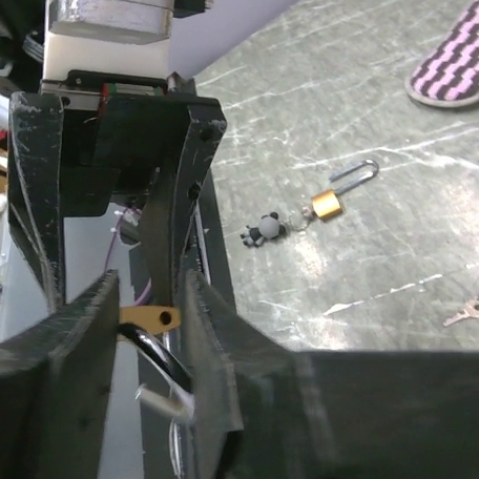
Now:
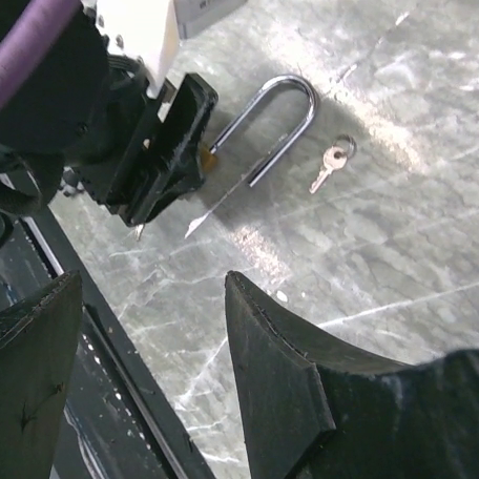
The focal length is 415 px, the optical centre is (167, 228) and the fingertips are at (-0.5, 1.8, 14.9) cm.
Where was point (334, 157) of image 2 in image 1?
[474, 307]
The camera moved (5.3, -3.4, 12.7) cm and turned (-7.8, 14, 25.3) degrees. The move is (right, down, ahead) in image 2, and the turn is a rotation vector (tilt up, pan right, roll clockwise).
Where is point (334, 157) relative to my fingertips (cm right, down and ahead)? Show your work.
Same point in image 1: (474, 307)
Lens distortion: small, but the shift is too small to rely on once the turn is undone
Depth by eye ≈ 27.6 cm
Right of the camera = (x - centre x) · depth / focal length = (334 - 167) · 27.6 / 415 = 11.1 cm
Down from the camera = (y - centre y) · depth / focal length = (157 - 228) · 27.6 / 415 = -4.7 cm
Offset = (right, down, depth) - fingertips = (11.1, -4.7, 27.6) - (-0.5, 1.8, 14.9) = (11.6, -6.5, 12.7) cm
Between the fingers? no
